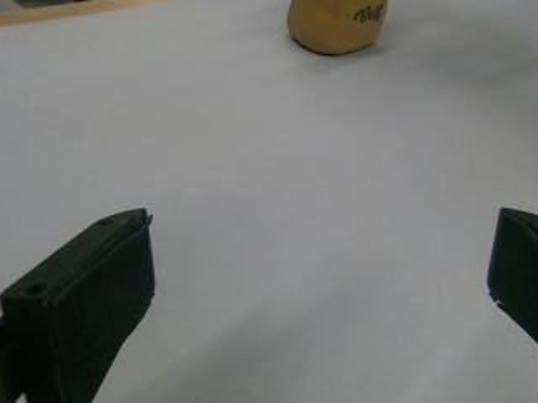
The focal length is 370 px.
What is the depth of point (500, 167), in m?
0.221
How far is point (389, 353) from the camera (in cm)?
13.6
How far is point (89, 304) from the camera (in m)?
0.066
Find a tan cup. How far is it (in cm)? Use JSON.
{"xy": [333, 26], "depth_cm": 28.7}
